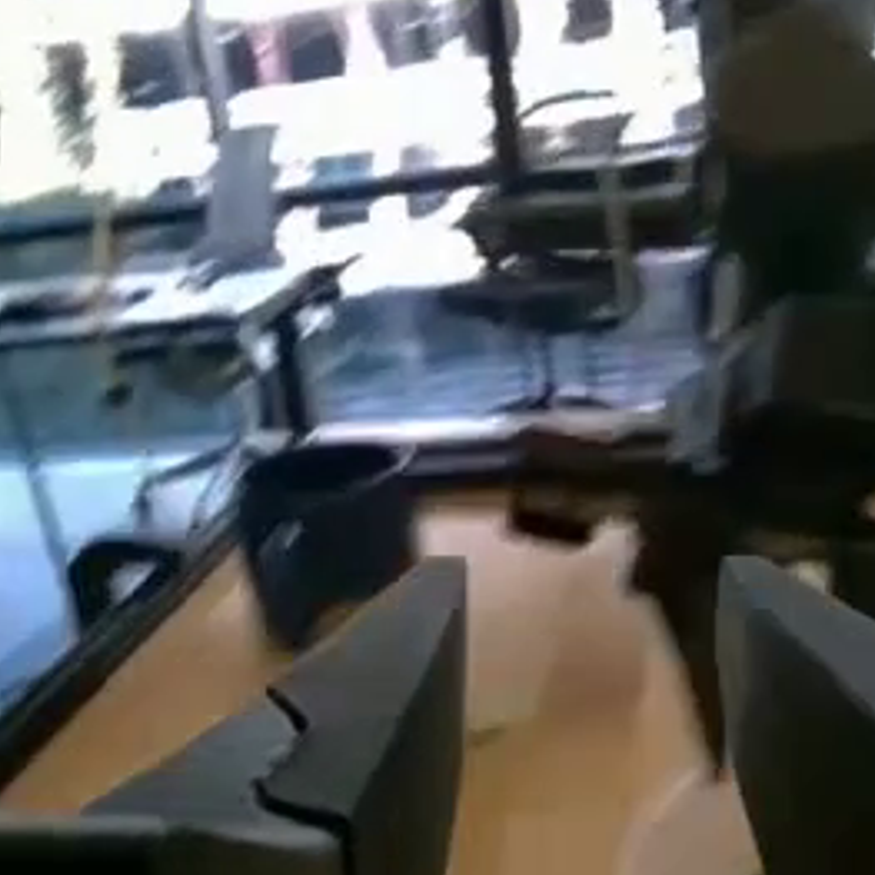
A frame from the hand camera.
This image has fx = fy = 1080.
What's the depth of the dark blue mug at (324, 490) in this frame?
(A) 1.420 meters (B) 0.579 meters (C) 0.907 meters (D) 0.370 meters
(B)
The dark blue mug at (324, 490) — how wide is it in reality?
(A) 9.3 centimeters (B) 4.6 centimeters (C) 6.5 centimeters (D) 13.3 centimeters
(A)
